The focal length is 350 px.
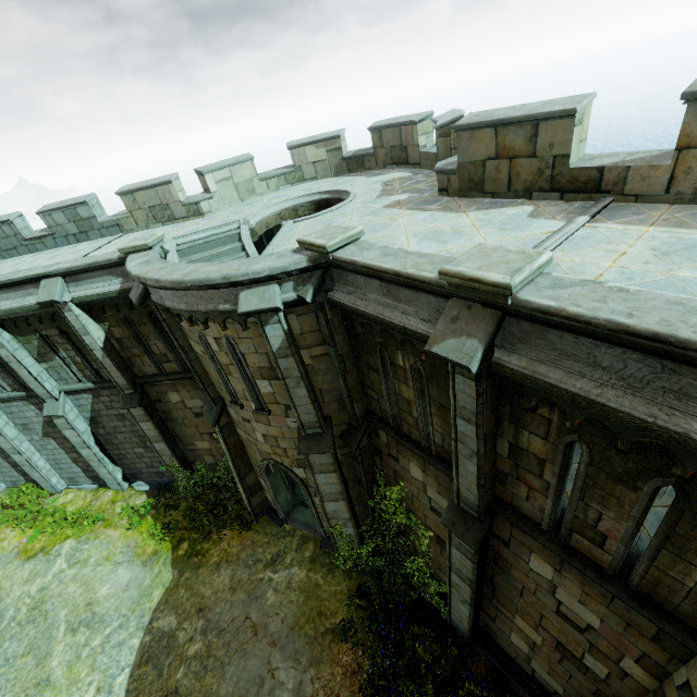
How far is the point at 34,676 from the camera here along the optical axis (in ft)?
35.1

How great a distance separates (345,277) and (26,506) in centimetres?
1975

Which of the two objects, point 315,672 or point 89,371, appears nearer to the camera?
point 315,672

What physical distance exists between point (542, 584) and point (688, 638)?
2.35 m

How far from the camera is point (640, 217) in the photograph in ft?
17.1

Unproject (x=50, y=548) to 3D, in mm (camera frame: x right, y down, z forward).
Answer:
(-12226, 8203, 14305)

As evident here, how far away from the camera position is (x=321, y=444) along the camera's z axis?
9.24 meters

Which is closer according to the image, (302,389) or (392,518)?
(302,389)

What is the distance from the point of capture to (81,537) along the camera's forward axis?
14453mm

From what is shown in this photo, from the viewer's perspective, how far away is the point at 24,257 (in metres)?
14.0

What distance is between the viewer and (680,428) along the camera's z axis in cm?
323

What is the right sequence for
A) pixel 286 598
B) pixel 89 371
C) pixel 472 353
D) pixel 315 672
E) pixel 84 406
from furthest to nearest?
pixel 84 406, pixel 89 371, pixel 286 598, pixel 315 672, pixel 472 353

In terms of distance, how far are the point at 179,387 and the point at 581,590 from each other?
13010 millimetres

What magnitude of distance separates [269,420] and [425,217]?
6.72 metres

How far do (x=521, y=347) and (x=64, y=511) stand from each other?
1987 cm

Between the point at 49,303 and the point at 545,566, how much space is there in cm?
1446

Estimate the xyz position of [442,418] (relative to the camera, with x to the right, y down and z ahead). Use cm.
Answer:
(183, 137, 677)

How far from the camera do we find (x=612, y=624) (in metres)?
5.76

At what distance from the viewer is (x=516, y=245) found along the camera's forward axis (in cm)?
534

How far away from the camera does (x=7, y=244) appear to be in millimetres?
14336

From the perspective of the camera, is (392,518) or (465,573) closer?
(465,573)

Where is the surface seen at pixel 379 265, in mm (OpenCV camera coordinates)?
(487, -1306, 5465)

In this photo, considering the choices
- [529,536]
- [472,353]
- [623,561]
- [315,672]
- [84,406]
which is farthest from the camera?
[84,406]
